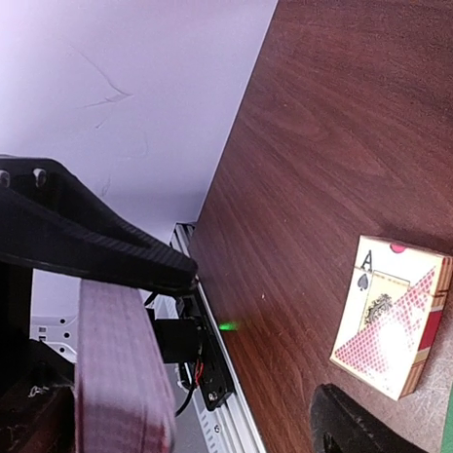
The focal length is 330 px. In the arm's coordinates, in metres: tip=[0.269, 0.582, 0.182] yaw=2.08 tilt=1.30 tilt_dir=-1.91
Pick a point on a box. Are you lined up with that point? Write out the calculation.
Box: at (399, 282)
Spot straight below the gripper: (441, 358)
Offset right in the picture ~ -0.010 m
Offset up in the picture ~ 0.050 m
Picture right, in the arm's axes = (cos(yaw), sin(yaw)) = (cos(2.08), sin(2.08)) = (-0.487, 0.873)
Picture up, in the arm's axes = (-sin(yaw), cos(yaw)) = (-0.873, -0.487)
Move = offset right * picture right + offset up * picture up = -0.010 * (-0.487, 0.873) + 0.050 * (-0.873, -0.487) = (-0.039, -0.033) m
Target = tip + move = (0.269, 0.582) + (-0.039, -0.033) = (0.230, 0.549) m
Length of the move = sqrt((-0.039)**2 + (-0.033)**2) = 0.051 m
Lined up (within 0.02 m)? 0.051 >= 0.02, so no
